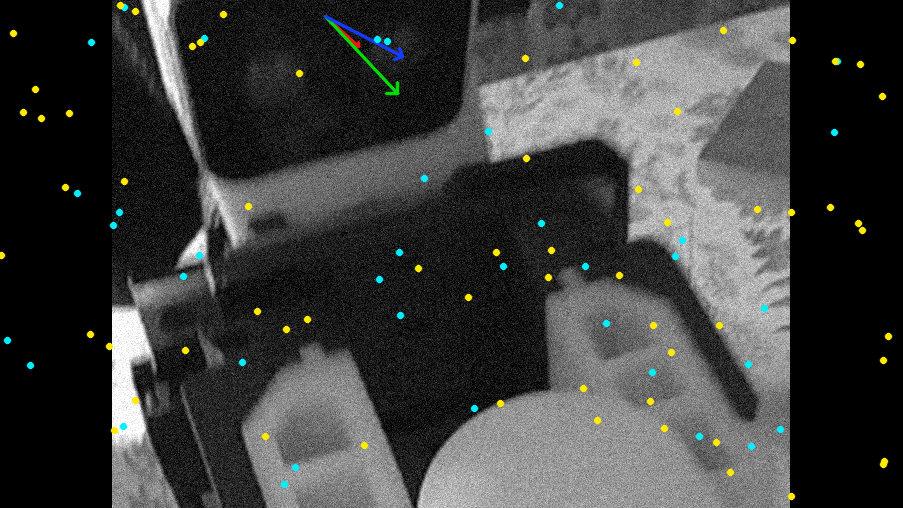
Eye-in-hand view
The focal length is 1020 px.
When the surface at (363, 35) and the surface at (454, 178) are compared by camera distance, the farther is the surface at (454, 178).
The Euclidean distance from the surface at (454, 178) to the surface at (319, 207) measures 0.03 m.
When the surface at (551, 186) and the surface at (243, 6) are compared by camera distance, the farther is the surface at (551, 186).
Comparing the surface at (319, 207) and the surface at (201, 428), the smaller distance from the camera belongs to the surface at (201, 428).
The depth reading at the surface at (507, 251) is 0.19 m.
